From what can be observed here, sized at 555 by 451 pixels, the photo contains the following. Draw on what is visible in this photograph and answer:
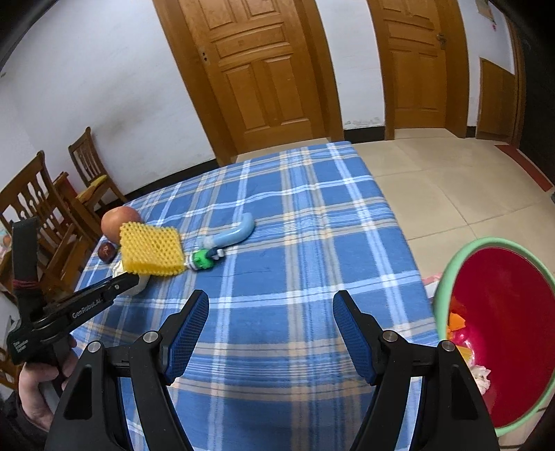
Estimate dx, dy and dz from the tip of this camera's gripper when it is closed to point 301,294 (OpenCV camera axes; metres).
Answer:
(0.023, 0.013, 0.051)

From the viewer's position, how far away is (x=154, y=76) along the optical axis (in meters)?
0.970

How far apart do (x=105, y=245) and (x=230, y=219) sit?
238 millimetres

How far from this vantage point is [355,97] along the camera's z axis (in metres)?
1.163

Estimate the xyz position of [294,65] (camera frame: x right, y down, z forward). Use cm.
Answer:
(15.4, -124.0, 117.1)

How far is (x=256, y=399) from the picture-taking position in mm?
128

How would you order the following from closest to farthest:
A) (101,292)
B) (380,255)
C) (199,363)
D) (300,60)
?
(101,292), (199,363), (380,255), (300,60)

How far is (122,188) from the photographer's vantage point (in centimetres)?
162.7

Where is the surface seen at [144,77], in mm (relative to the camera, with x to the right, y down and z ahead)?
(-879, -1100, 957)

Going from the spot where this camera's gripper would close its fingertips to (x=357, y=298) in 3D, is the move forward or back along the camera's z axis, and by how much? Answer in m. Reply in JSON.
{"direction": "forward", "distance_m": 0.033}

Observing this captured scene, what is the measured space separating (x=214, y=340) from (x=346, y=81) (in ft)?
5.061

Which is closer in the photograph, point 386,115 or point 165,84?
point 165,84

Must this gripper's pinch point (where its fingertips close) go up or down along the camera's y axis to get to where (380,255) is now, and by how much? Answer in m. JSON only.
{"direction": "up", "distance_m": 0.020}

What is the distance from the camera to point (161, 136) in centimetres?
132.8

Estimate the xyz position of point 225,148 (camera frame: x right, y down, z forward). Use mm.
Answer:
(-371, -697, 1554)

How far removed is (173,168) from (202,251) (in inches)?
64.20

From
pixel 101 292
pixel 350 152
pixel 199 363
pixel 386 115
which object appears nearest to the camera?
pixel 101 292

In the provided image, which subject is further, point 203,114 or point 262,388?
point 203,114

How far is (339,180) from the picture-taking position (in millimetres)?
268

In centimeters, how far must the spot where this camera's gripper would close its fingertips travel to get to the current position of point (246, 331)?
6.4

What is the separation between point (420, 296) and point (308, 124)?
5.530 ft

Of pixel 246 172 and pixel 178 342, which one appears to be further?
pixel 246 172

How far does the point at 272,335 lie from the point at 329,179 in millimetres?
208

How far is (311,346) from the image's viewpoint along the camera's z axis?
0.147 m

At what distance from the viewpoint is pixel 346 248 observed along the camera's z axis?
0.648 feet

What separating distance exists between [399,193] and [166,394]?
3.962 feet

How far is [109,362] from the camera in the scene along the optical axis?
0.055m
